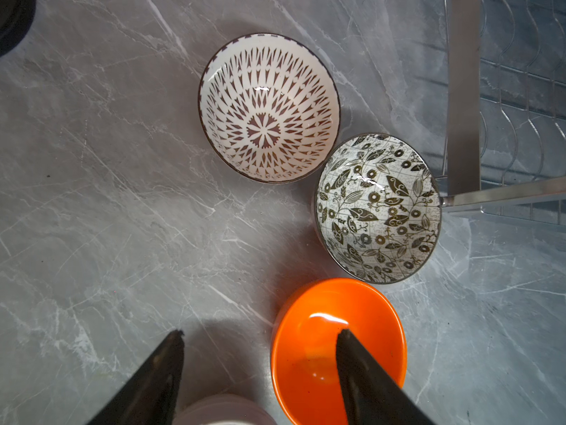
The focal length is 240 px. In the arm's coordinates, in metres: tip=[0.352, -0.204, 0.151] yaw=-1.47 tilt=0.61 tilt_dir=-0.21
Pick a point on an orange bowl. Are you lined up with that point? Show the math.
Orange bowl: at (329, 306)
Going straight down, the gripper lands at: (232, 282)
Gap right in the picture ≈ 0.082 m
Gap up in the picture ≈ -0.016 m
Picture right, in the arm's axes = (cos(yaw), sin(yaw)) = (cos(-1.47), sin(-1.47)) = (0.101, -0.995)
Picture up, in the arm's axes = (-sin(yaw), cos(yaw)) = (0.995, 0.101)
Move = gap right × picture right + gap up × picture up = 0.082 × (0.101, -0.995) + (-0.016) × (0.995, 0.101) = (-0.008, -0.083) m
Goal = tip + move = (0.352, -0.204) + (-0.008, -0.083) = (0.344, -0.287) m
Distance to move = √((-0.008)² + (-0.083)²) = 0.083 m
Lined up (within 0.02 m)? 0.083 ≥ 0.02, so no
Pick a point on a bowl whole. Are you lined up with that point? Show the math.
Bowl whole: at (267, 93)
Going straight down, the gripper lands at: (232, 282)
Gap right in the picture ≈ 0.031 m
Gap up in the picture ≈ 0.167 m
Picture right, in the arm's axes = (cos(yaw), sin(yaw)) = (cos(-1.47), sin(-1.47)) = (0.101, -0.995)
Picture up, in the arm's axes = (-sin(yaw), cos(yaw)) = (0.995, 0.101)
Move = gap right × picture right + gap up × picture up = 0.031 × (0.101, -0.995) + 0.167 × (0.995, 0.101) = (0.169, -0.014) m
Goal = tip + move = (0.352, -0.204) + (0.169, -0.014) = (0.521, -0.218) m
Distance to move = √(0.169² + (-0.014)²) = 0.170 m
Lined up (within 0.02 m)? 0.170 ≥ 0.02, so no
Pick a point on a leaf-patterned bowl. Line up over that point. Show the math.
Leaf-patterned bowl: at (376, 198)
Going straight down, the gripper lands at: (232, 282)
Gap right in the picture ≈ 0.145 m
Gap up in the picture ≈ 0.076 m
Picture right, in the arm's axes = (cos(yaw), sin(yaw)) = (cos(-1.47), sin(-1.47)) = (0.101, -0.995)
Picture up, in the arm's axes = (-sin(yaw), cos(yaw)) = (0.995, 0.101)
Move = gap right × picture right + gap up × picture up = 0.145 × (0.101, -0.995) + 0.076 × (0.995, 0.101) = (0.090, -0.137) m
Goal = tip + move = (0.352, -0.204) + (0.090, -0.137) = (0.442, -0.341) m
Distance to move = √(0.090² + (-0.137)²) = 0.164 m
Already lined up (within 0.02 m)? 0.164 ≥ 0.02, so no
